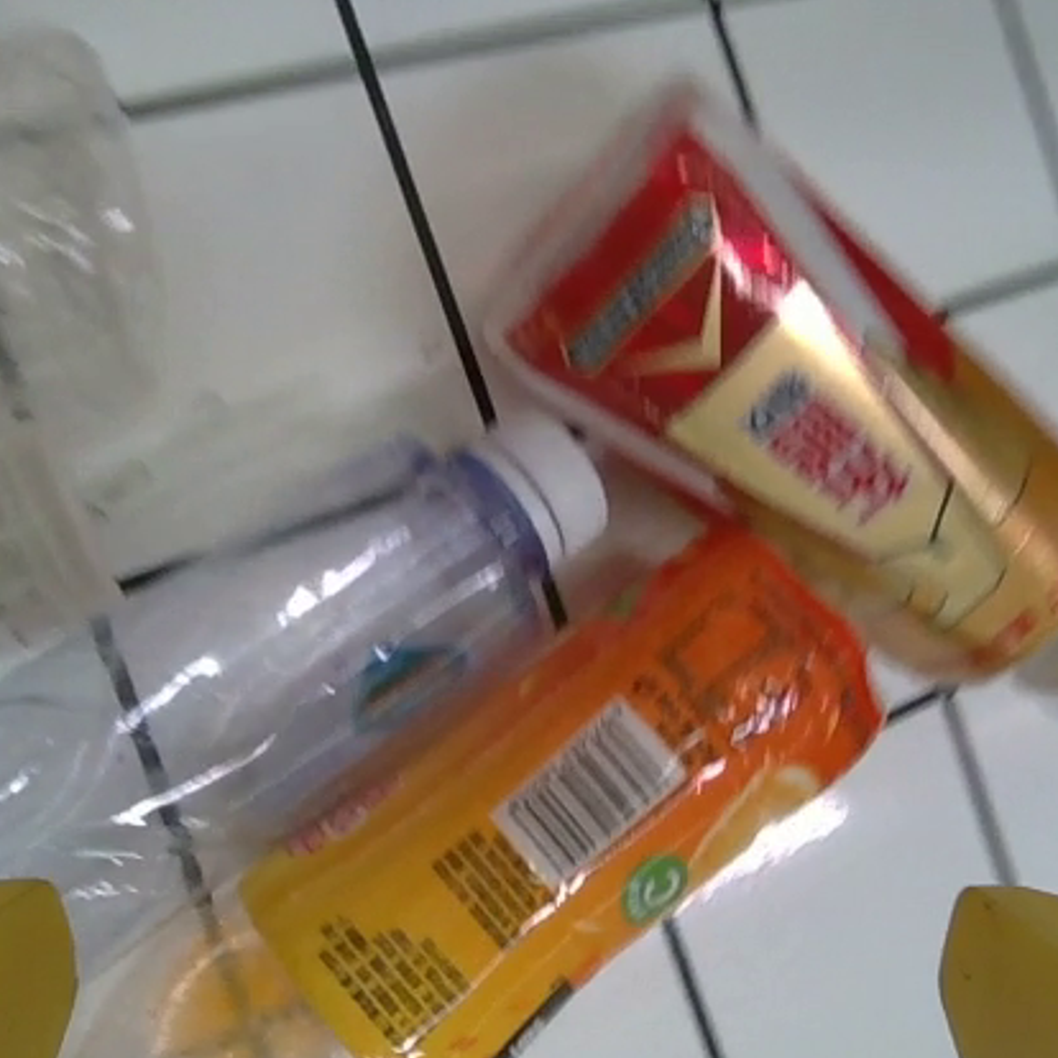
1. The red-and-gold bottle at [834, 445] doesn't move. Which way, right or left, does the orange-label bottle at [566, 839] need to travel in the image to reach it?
right
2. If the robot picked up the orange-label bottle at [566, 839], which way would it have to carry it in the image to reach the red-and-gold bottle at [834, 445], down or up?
up
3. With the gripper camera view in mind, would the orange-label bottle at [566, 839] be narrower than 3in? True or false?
true
